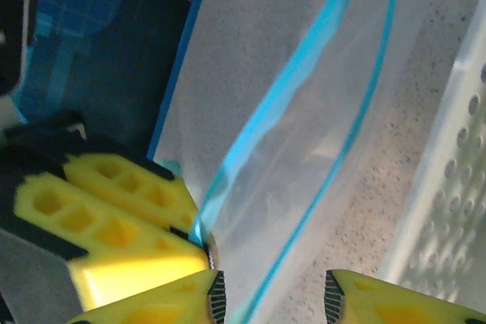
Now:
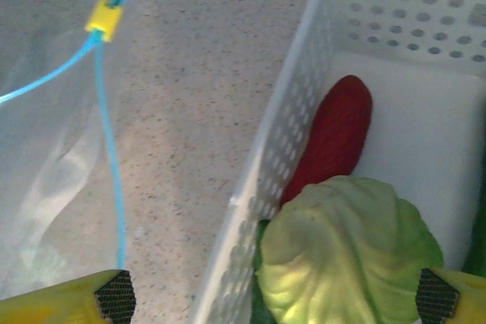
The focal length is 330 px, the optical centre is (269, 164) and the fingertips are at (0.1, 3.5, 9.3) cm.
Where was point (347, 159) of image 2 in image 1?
out of view
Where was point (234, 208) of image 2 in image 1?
[459, 75]
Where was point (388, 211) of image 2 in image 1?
out of view
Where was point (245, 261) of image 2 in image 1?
[482, 161]
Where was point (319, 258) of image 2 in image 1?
out of view
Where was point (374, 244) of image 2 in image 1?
out of view
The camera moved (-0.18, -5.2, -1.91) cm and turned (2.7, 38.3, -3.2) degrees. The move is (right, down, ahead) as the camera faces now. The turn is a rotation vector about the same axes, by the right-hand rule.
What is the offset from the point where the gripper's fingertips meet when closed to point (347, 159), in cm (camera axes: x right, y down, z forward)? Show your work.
Same point in image 1: out of view, so can't triangulate
Depth ≈ 22.2 cm
Right of the camera = (x - centre x) · depth / focal length = (347 - 269) · 22.2 / 330 = 5.2 cm
Down from the camera = (y - centre y) · depth / focal length = (159 - 164) · 22.2 / 330 = -0.3 cm
From the fingertips = (right, down, depth) - fingertips = (5.2, -0.3, 22.2) - (0.1, 3.5, 9.3) = (5.1, -3.8, 12.9) cm
If I closed now, would that point be between the fingertips? no
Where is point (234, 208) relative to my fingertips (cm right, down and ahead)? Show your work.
Same point in image 1: (459, 75)
Lens distortion: small
Corrected for the turn = (459, 75) rotated by (-2.7, -38.3, 3.2) degrees = (223, 106)
Shift in y = 106 - 208 = -102 px
Pixels from centre = 106 - 164 = -58 px
Depth = (focal length · move down - pixels from centre · move ahead) / shift = (330 · (-5.2) - (-58) · (-1.91)) / (-102) = (-1716 - 110.78) / (-102) = -1826.78 / (-102) = 17.9 cm
Right of the camera = (x - centre x) · depth / focal length = (234 - 269) · 17.9 / 330 = -1.9 cm
Down from the camera = (y - centre y) · depth / focal length = (208 - 164) · 17.9 / 330 = 2.4 cm
From the fingertips = (right, down, depth) - fingertips = (-1.9, 2.4, 17.9) - (0.1, 3.5, 9.3) = (-2.0, -1.1, 8.6) cm
If I closed now, would that point be between the fingertips? no
